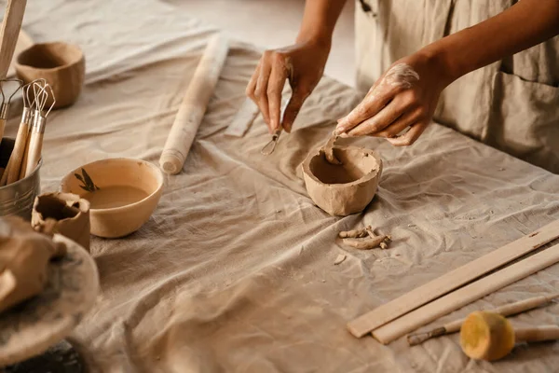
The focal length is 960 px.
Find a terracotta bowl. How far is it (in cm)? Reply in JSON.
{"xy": [116, 193], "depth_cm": 122.3}
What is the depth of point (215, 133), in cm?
142.9
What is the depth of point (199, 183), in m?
1.309
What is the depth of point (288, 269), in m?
1.144
